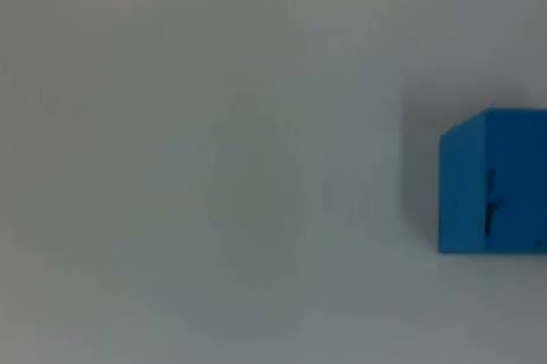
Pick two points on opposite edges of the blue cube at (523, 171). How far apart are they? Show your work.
Actual span ≈ 5.0 cm
Opposite edges: (523, 110), (523, 252)
Span in the image = 252 - 110 = 142 px
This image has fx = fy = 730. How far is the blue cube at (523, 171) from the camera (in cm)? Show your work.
Depth = focal length × actual span / span in the image = 730 × 5.0 / 142 = 25.7 cm
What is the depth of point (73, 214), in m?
0.304
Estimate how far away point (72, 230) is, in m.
0.304
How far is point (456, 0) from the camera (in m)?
0.313
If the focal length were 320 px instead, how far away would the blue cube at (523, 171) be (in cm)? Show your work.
Depth = focal length × actual span / span in the image = 320 × 5.0 / 142 = 11.3 cm
